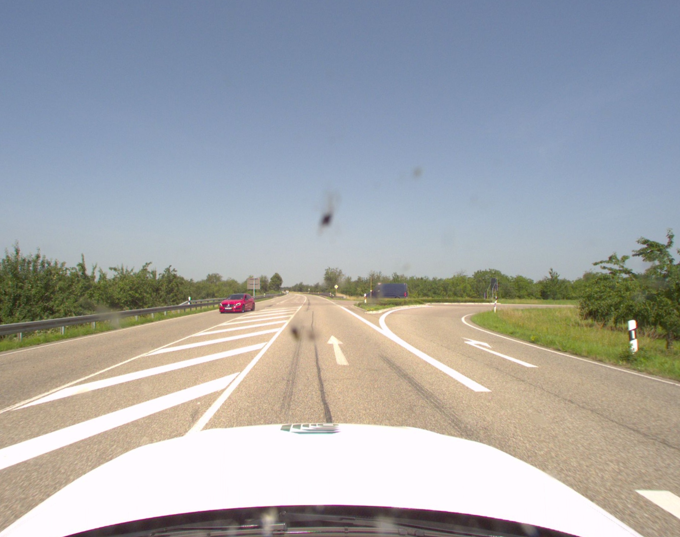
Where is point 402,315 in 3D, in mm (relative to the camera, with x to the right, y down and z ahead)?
(3852, 2984, 23010)

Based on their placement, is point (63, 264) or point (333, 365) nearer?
point (333, 365)

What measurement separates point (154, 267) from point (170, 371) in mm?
31424

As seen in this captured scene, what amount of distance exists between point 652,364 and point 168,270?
3460cm

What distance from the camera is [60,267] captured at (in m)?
17.6

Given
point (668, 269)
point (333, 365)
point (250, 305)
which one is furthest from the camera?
point (250, 305)

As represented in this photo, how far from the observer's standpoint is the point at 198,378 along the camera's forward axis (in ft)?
19.9

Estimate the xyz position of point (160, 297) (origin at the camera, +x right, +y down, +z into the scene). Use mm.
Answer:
(-18150, 2889, 34077)

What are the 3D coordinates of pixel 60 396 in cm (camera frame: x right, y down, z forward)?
(-423, 190, 489)

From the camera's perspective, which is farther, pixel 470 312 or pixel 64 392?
pixel 470 312

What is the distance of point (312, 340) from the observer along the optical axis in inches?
440

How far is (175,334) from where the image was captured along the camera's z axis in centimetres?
1293

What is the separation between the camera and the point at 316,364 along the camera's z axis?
300 inches

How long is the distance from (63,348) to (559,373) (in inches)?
492

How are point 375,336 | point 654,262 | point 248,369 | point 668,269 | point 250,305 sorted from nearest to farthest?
1. point 248,369
2. point 375,336
3. point 668,269
4. point 654,262
5. point 250,305

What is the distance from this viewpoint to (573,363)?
8.56m

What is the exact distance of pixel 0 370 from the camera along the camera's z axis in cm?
670

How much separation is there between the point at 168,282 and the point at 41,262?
17012mm

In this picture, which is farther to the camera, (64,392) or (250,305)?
(250,305)

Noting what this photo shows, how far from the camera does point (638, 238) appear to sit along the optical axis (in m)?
18.1

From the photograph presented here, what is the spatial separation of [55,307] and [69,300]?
2931 millimetres

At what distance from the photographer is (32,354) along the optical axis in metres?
8.65

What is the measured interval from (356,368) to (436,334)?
278 inches
